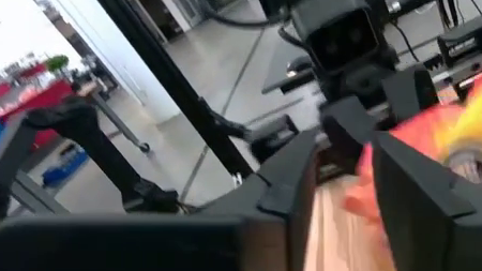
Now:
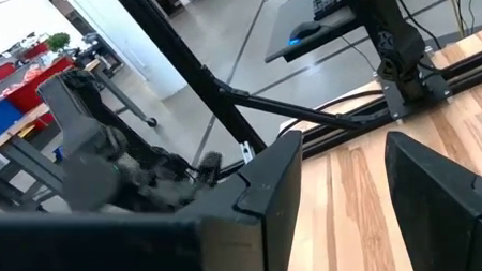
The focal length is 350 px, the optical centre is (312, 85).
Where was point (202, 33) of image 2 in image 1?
[201, 60]
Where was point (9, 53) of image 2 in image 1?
[6, 72]
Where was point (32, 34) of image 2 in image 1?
[31, 54]
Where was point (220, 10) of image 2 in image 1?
[219, 37]
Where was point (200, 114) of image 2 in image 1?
[194, 141]
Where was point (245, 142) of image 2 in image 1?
[238, 174]
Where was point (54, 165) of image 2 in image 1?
[41, 189]
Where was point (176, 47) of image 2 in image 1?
[174, 79]
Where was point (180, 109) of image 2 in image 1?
[175, 135]
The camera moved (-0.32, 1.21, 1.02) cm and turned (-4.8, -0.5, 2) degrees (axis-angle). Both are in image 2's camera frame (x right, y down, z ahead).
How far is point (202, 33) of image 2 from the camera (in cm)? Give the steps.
Same point in image 1: (201, 60)
Lens distortion: small
Without the rotation = (201, 60) rotated by (4.8, 0.5, -2) degrees = (202, 34)
Shift in y = 34 − 33 = 1 px, too small to triangulate
Depth by eye ≈ 535.8 cm
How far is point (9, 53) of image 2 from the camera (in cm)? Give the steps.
Same point in image 1: (6, 72)
Lens distortion: small
Without the rotation = (6, 72) rotated by (4.8, 0.5, -2) degrees = (9, 53)
Shift in x = 9 − 9 = 0 px, too small to triangulate
Depth by eye ≈ 427.3 cm
